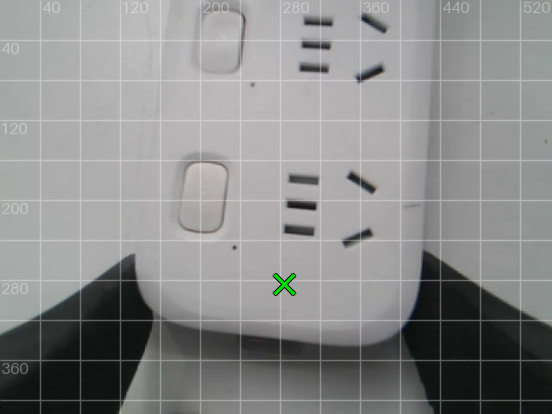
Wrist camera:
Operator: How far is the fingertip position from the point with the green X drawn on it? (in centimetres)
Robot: 2.7cm
